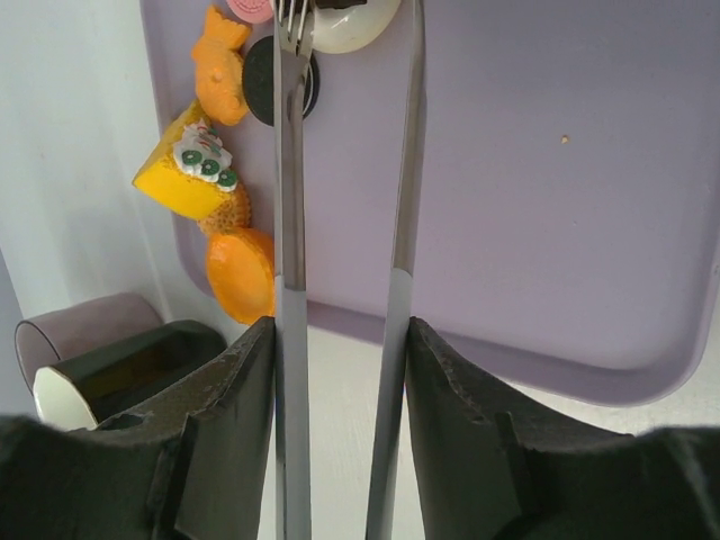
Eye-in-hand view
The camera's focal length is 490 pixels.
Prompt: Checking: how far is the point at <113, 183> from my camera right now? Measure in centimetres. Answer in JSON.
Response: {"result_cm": 38.8}

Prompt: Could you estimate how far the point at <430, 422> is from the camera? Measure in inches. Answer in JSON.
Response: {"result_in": 4.0}

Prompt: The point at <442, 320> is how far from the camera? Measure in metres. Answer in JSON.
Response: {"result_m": 0.249}

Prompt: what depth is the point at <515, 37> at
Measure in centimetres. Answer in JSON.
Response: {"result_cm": 19.2}

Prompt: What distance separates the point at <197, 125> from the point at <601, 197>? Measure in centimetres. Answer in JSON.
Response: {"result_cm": 21.4}

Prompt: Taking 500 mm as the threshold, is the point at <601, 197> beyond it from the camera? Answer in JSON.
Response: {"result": false}

